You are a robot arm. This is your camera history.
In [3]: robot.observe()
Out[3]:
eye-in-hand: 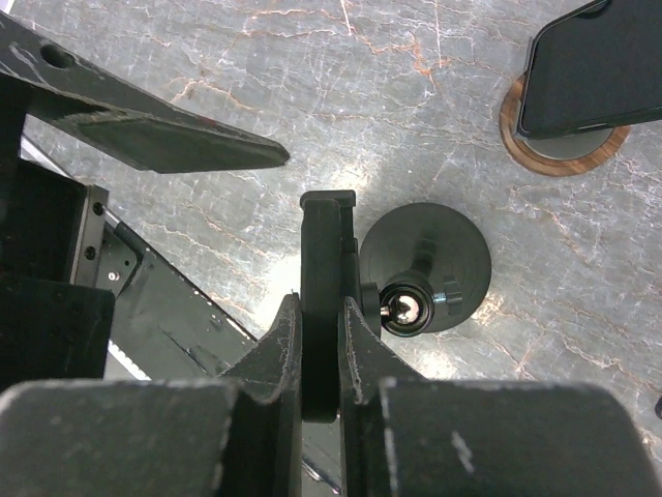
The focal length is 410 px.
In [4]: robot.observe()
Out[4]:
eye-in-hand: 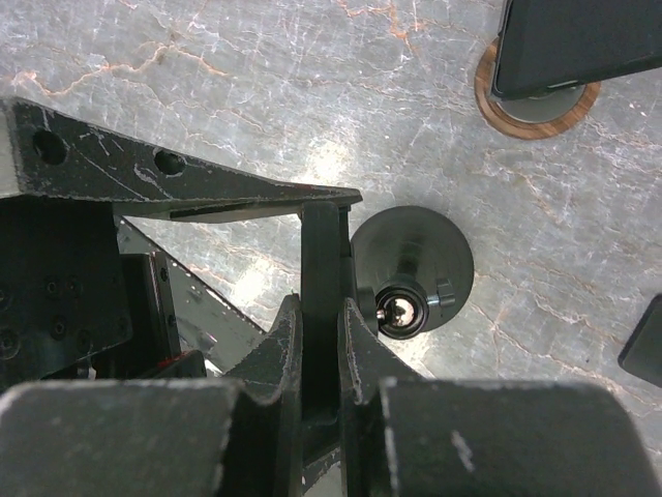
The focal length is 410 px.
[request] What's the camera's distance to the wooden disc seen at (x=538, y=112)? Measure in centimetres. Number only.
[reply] 31.9
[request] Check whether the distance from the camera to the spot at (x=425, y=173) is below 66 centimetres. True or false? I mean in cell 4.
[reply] True
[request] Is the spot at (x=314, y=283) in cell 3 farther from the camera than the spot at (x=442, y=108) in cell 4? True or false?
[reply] False
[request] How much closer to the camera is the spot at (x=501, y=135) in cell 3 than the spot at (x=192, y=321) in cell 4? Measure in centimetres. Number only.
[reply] 8.5
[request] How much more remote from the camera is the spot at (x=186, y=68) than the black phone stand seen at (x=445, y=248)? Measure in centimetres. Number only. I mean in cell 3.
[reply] 8.4
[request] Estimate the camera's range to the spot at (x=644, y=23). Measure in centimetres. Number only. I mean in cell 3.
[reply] 20.4
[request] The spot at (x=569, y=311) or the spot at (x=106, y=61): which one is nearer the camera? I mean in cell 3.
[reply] spot at (x=569, y=311)
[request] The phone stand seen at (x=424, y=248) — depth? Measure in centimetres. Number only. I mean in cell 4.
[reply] 34.0
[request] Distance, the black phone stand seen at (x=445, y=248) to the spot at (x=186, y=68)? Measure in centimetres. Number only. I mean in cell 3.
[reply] 31.9
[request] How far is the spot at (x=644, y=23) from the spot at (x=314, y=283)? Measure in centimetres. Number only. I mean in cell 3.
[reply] 22.2
